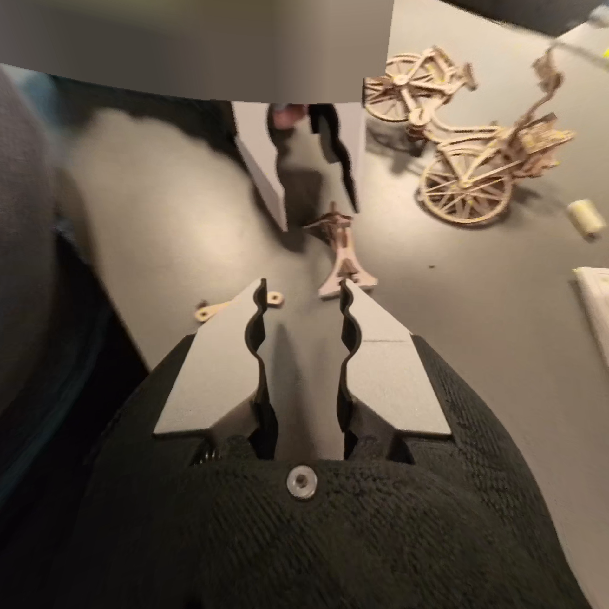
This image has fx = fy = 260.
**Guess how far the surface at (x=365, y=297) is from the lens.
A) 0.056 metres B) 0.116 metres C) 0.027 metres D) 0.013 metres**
B

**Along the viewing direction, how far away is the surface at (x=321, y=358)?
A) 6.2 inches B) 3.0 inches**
A

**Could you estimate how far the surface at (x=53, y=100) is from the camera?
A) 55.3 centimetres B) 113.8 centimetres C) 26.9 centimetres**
C

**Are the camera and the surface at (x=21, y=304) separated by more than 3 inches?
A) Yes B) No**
A

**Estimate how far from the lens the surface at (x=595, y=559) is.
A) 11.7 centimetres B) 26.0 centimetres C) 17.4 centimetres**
A

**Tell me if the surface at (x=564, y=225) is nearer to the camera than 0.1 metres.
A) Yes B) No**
B

